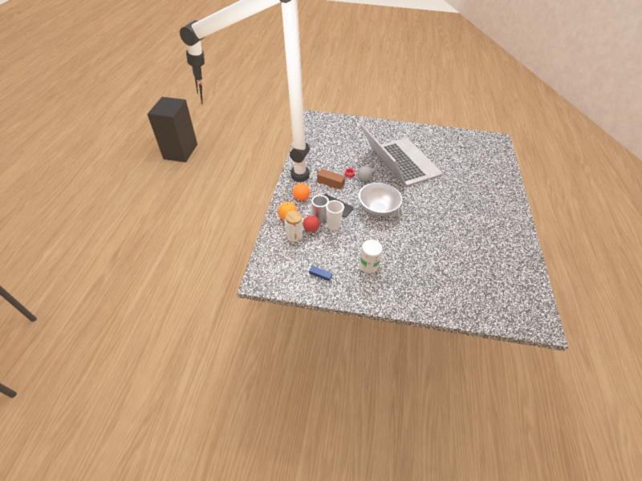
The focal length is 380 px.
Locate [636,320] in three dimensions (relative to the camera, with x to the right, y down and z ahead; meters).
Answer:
(1.689, 0.427, 2.014)

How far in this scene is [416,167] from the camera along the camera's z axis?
176.7 cm

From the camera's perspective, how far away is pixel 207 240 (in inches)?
89.46

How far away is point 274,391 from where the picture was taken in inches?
67.53

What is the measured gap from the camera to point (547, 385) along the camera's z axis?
177.4 centimetres

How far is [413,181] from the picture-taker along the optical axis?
1706 mm

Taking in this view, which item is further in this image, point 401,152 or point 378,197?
point 401,152

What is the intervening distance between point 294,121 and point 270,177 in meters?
1.210

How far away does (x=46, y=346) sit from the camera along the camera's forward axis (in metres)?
1.817

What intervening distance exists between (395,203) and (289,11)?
2.653ft

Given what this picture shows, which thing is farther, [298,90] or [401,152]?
[401,152]

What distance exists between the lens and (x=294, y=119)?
1.475 meters

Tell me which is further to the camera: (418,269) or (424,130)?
(424,130)

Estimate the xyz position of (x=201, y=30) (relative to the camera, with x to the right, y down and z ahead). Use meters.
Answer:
(-0.429, -0.750, 1.346)

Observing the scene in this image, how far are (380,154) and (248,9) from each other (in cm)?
80.5

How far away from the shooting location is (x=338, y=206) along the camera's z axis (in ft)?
4.851

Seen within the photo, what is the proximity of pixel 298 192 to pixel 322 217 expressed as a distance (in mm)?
158
